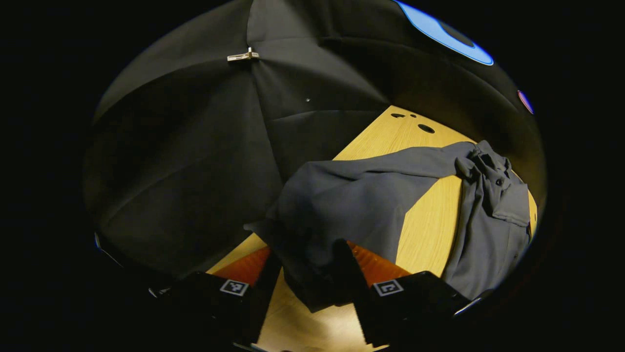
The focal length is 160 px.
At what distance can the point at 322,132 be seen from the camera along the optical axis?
510 millimetres

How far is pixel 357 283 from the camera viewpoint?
73 millimetres

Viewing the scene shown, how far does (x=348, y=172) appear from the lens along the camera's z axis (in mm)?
210

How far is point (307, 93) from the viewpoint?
412 millimetres

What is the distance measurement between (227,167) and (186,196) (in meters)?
0.169

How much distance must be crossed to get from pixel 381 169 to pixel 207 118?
42.0 cm

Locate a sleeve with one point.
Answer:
(342, 205)

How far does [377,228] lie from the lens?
152 mm

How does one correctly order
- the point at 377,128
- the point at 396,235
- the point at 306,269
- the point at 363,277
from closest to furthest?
1. the point at 363,277
2. the point at 306,269
3. the point at 396,235
4. the point at 377,128

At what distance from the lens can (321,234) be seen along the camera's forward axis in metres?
0.152

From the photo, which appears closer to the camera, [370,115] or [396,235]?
[396,235]

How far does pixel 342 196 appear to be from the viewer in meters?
0.182

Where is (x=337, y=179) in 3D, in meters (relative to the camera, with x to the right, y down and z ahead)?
(0.034, -0.001, 0.209)

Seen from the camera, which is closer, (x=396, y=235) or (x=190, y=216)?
(x=396, y=235)

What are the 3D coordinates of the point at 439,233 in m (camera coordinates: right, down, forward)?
(0.165, 0.078, 0.141)

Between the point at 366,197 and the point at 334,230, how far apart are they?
6.1 centimetres

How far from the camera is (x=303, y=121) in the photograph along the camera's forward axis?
18.52 inches

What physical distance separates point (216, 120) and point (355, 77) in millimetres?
434
